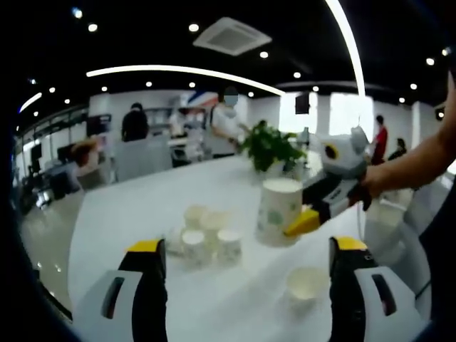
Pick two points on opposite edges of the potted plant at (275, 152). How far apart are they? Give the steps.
True span: about 31.6 cm
Endpoints: (250, 131), (293, 167)
Apparent span = sqrt((293 - 250)^2 + (167 - 131)^2) = 56 px
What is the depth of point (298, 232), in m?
0.178
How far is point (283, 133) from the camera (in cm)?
84.4
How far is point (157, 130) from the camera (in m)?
4.092
